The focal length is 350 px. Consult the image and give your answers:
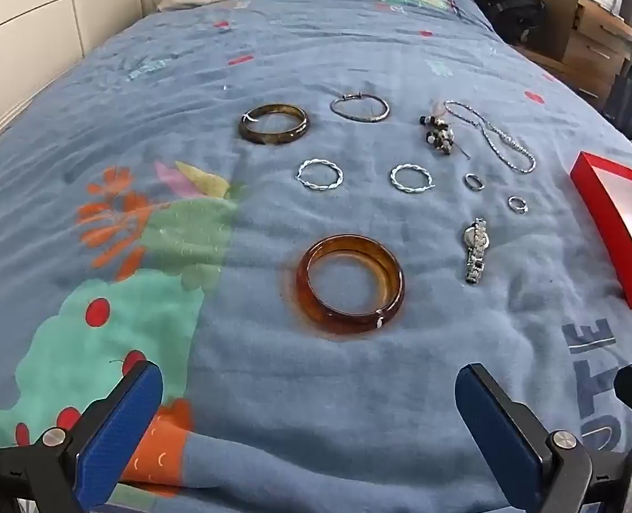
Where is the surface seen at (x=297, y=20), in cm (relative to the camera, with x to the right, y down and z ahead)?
(-4.5, -62.0, 75.2)

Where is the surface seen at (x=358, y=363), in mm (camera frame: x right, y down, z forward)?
(26, 64, 198)

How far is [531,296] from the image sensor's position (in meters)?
0.232

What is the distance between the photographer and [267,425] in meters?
0.172

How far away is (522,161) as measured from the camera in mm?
340

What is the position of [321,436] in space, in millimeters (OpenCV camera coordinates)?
(3, 97, 169)

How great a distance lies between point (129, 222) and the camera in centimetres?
26.5

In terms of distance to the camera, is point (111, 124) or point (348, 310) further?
point (111, 124)

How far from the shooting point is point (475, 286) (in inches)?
9.42

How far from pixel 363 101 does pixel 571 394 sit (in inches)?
15.27

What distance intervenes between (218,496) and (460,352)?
0.550 ft

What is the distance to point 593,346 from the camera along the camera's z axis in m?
0.200

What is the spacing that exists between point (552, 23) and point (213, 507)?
2.241 m

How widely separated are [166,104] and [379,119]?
0.274 meters

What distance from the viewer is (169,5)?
1.037 metres

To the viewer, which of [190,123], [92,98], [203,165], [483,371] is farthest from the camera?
[92,98]

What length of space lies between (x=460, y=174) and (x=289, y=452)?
0.287 metres

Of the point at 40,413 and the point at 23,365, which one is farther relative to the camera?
the point at 23,365

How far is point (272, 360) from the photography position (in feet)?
0.646

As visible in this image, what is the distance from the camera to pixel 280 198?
0.286 m

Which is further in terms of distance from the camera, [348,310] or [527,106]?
[527,106]

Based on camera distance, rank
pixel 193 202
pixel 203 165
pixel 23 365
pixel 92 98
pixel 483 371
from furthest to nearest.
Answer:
pixel 92 98, pixel 203 165, pixel 193 202, pixel 23 365, pixel 483 371

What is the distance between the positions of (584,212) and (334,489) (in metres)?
0.364
